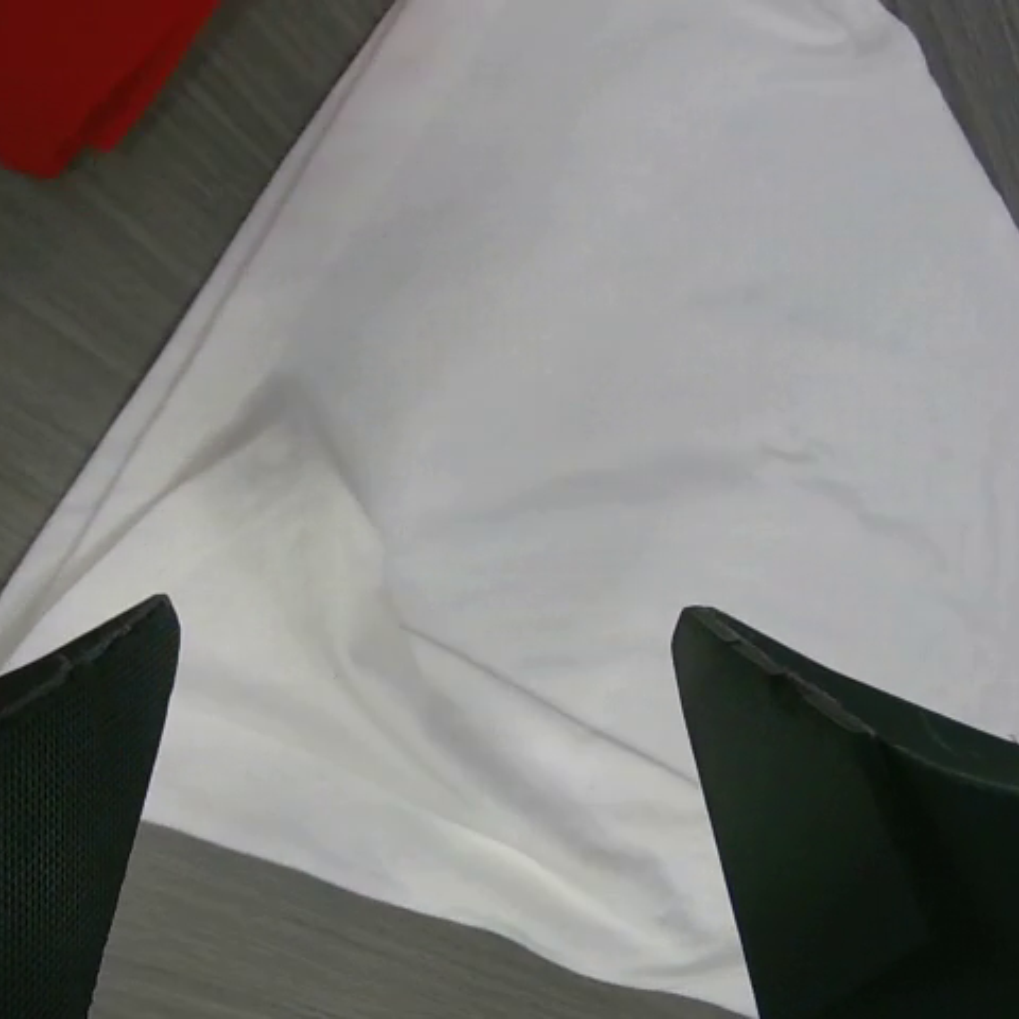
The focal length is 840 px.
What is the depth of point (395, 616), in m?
0.277
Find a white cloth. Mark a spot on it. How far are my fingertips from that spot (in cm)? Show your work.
Where the fingertips would meet: pixel (433, 616), depth ≈ 14.9 cm
White cloth: pixel (627, 313), depth ≈ 27.2 cm
Ahead = object depth - fingertip depth = 27.2 - 14.9 = 12.3 cm
Right of the fingertips ≈ 6.1 cm
Down from the fingertips ≈ -8.4 cm
Total distance = √(ahead² + right² + down²) = √(12.3² + 6.1² + (-8.4)²) = 16.1 cm
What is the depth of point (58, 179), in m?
0.197
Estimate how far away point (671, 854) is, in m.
0.384
